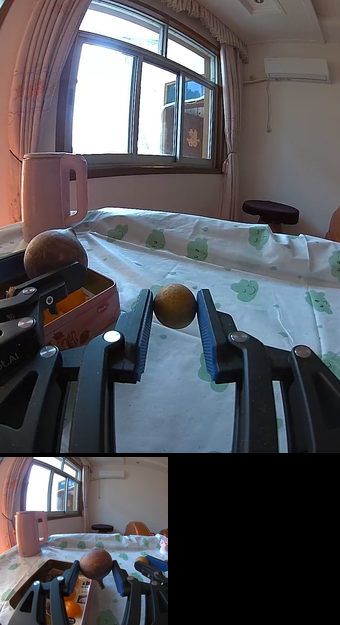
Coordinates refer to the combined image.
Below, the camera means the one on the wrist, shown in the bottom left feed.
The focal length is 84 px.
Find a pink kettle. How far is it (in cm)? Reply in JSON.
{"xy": [29, 533], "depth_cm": 29.4}
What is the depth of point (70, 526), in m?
1.851
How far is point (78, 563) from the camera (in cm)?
10.9
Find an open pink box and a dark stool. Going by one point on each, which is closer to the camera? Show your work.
Open pink box: pixel (29, 578), depth ~ 13.8 cm
Dark stool: pixel (102, 528), depth ~ 207.3 cm
Compare the depths: 13.8 < 207.3
Answer: open pink box
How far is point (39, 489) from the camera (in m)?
0.937
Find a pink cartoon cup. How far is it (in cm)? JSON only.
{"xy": [167, 546], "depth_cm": 33.8}
